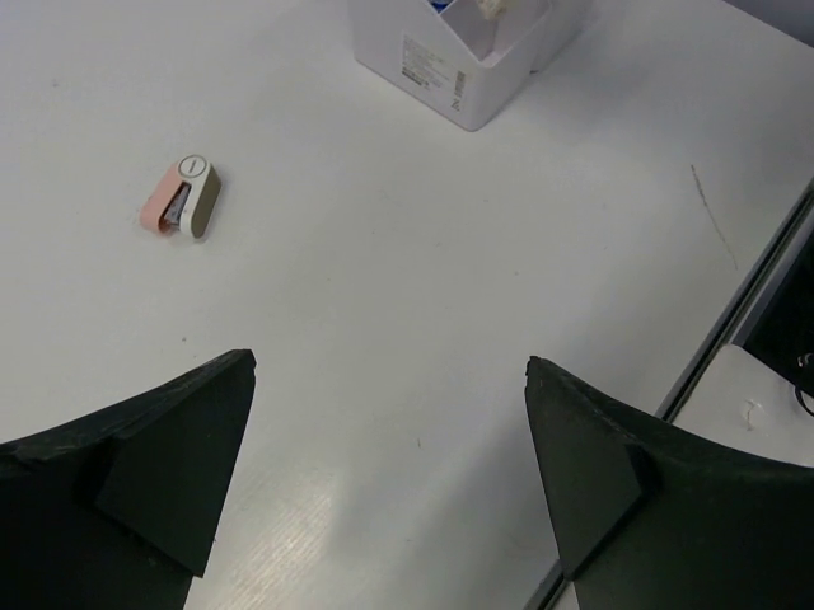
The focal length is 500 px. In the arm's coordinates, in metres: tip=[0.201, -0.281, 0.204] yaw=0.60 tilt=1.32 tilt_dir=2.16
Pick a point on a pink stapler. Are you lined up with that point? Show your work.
Pink stapler: at (182, 200)
Where the gripper would land, going straight down: (381, 460)
Gap right in the picture ≈ -0.153 m
Gap up in the picture ≈ 0.179 m
Picture right, in the arm's axes = (cos(yaw), sin(yaw)) = (cos(0.60), sin(0.60)) = (0.825, 0.565)
Picture up, in the arm's axes = (-sin(yaw), cos(yaw)) = (-0.565, 0.825)
Move = gap right * picture right + gap up * picture up = -0.153 * (0.825, 0.565) + 0.179 * (-0.565, 0.825) = (-0.227, 0.061) m
Target = tip + move = (0.201, -0.281) + (-0.227, 0.061) = (-0.026, -0.220) m
Length of the move = sqrt((-0.227)^2 + 0.061^2) = 0.235 m
Lined up (within 0.02 m)? 0.235 >= 0.02, so no
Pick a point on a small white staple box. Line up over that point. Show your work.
Small white staple box: at (464, 62)
Where the gripper would land, going straight down: (381, 460)
Gap right in the picture ≈ 0.051 m
Gap up in the picture ≈ 0.273 m
Picture right, in the arm's axes = (cos(yaw), sin(yaw)) = (cos(0.60), sin(0.60)) = (0.825, 0.565)
Picture up, in the arm's axes = (-sin(yaw), cos(yaw)) = (-0.565, 0.825)
Move = gap right * picture right + gap up * picture up = 0.051 * (0.825, 0.565) + 0.273 * (-0.565, 0.825) = (-0.112, 0.254) m
Target = tip + move = (0.201, -0.281) + (-0.112, 0.254) = (0.089, -0.027) m
Length of the move = sqrt((-0.112)^2 + 0.254^2) = 0.278 m
Lined up before moving (within 0.02 m)? 0.278 >= 0.02, so no
